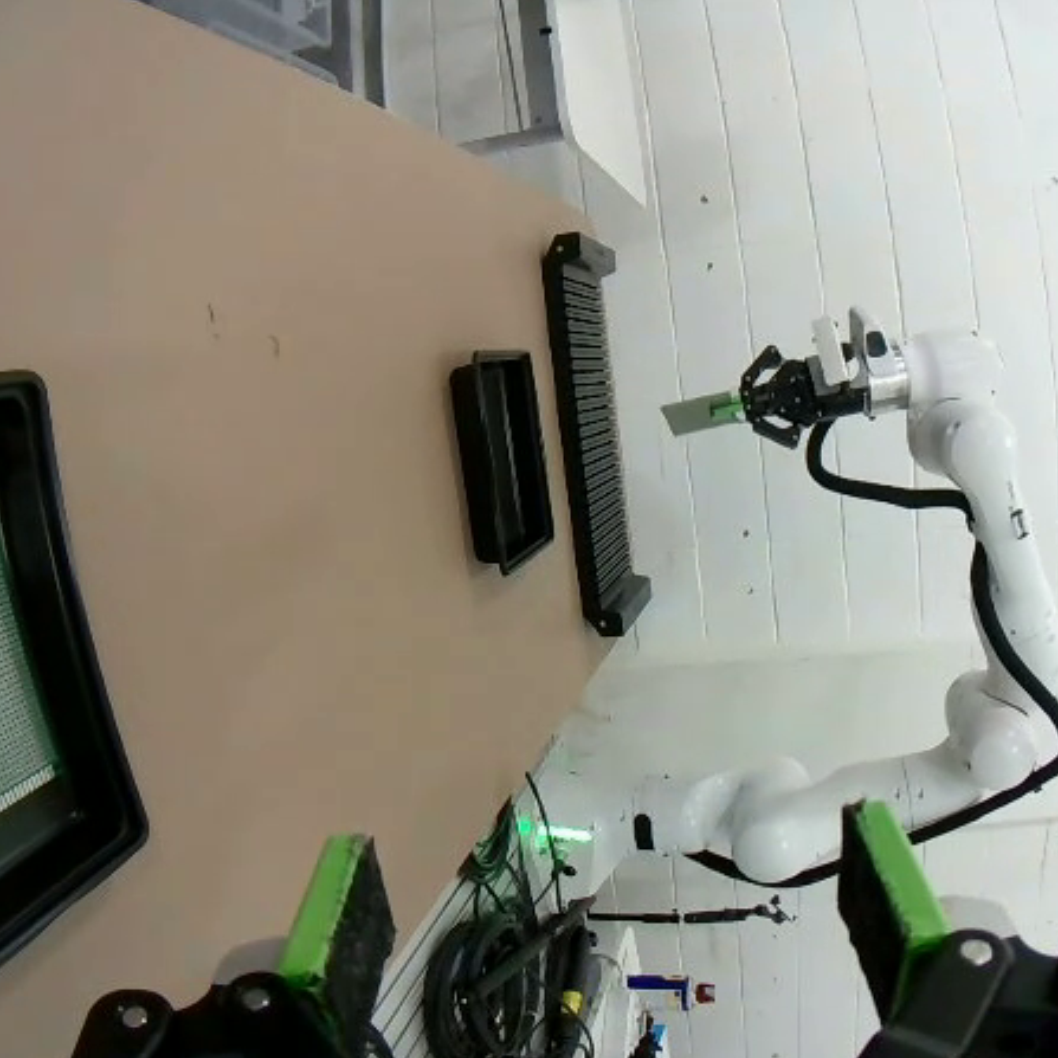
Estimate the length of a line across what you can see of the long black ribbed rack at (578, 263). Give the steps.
Actual size ≈ 47.9 cm
Edges: (574, 232), (618, 634)
Apparent size = sqrt((618 - 574)^2 + (634 - 232)^2) = 404 px
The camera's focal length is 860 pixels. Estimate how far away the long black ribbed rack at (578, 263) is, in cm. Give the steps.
Depth = focal length * actual size / apparent size = 860 * 47.9 / 404 = 102.0 cm
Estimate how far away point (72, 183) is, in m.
0.289
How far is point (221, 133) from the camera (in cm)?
38.8
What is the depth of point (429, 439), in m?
0.644
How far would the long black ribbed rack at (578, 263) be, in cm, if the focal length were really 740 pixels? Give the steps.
Depth = focal length * actual size / apparent size = 740 * 47.9 / 404 = 87.7 cm
